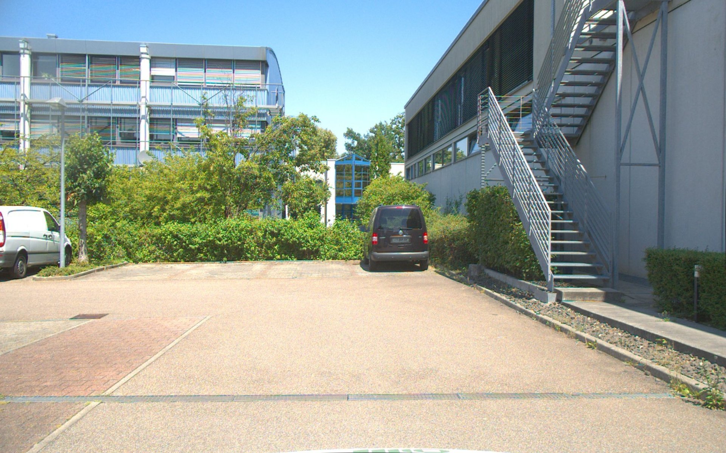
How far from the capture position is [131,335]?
858 cm

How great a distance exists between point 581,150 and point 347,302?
7058 millimetres

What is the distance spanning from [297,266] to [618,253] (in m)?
10.1

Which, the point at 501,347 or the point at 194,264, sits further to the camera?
the point at 194,264

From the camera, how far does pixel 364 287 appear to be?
13.9m

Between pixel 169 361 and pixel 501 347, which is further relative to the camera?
pixel 501 347

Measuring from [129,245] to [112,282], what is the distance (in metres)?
6.03

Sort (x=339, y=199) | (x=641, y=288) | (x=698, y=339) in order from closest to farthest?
(x=698, y=339), (x=641, y=288), (x=339, y=199)

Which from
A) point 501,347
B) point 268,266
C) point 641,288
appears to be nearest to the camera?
point 501,347

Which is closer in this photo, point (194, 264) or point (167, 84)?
point (194, 264)

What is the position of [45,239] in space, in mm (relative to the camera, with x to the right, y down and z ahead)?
(-9441, 472, 17852)

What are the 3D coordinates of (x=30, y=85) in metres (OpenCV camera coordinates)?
(-17.44, -6.76, 31.42)

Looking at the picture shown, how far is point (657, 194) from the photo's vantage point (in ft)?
37.4

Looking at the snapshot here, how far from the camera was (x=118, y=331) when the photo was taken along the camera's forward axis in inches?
354

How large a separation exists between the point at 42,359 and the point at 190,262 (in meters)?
14.6

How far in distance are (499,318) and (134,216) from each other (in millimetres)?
17034

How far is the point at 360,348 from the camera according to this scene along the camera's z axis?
7460 millimetres

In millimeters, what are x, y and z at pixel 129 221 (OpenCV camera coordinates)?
(-8438, -53, 21557)

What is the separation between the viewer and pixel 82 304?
39.6ft

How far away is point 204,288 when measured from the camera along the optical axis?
46.5 feet

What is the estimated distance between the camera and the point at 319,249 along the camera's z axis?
2167cm

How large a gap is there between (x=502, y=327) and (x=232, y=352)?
3.94 metres

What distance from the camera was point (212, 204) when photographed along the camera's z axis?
2304 centimetres
